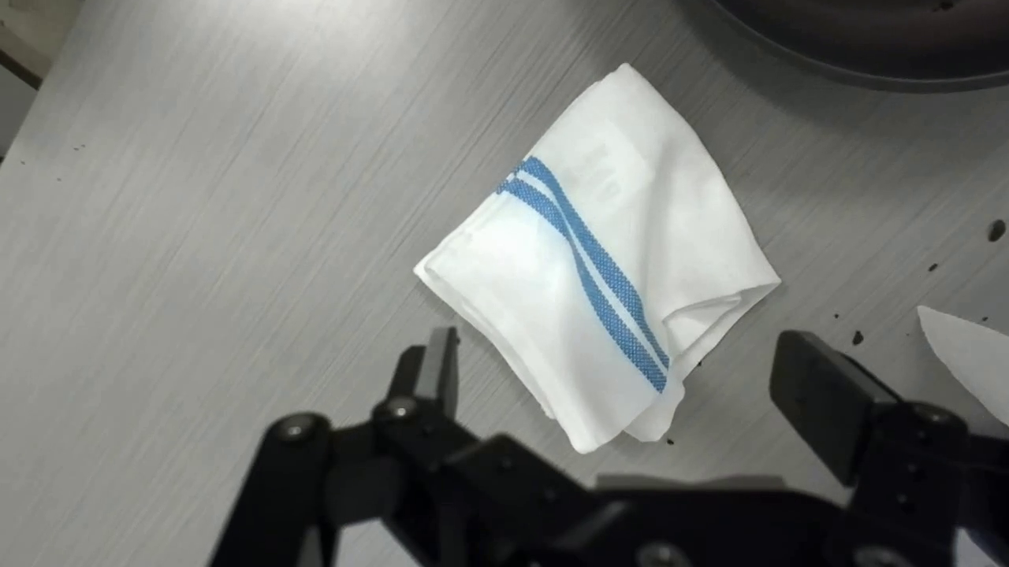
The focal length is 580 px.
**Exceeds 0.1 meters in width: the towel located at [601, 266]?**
yep

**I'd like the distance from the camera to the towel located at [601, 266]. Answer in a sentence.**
The z-distance from the camera to the towel located at [601, 266] is 318 millimeters.

